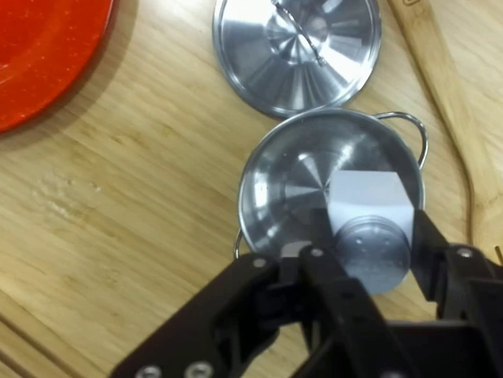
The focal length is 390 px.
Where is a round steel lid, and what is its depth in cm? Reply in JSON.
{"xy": [296, 50], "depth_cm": 28.5}
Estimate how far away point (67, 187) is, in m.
0.302
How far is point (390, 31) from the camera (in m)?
0.290
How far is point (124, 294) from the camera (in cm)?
31.9
